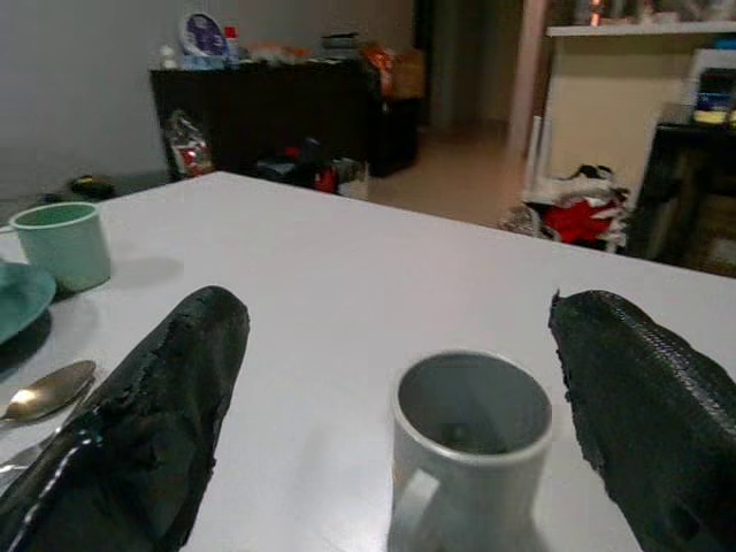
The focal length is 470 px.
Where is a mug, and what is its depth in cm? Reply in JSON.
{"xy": [474, 424], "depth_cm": 27.1}
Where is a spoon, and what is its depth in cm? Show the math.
Position in the image: (50, 393)
Opposite edges: (40, 378), (57, 410)
Size in pixels = √((57 − 40)² + (410 − 378)²) = 36 px
True size ≈ 2.7 cm
Distance from the camera = focal length × true size ÷ size in pixels = 470 × 2.7 ÷ 36 = 35.2 cm
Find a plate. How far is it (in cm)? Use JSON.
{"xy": [27, 286], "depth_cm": 45.9}
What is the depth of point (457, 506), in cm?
20.9
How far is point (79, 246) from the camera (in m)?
0.485
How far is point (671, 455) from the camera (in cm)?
6.5
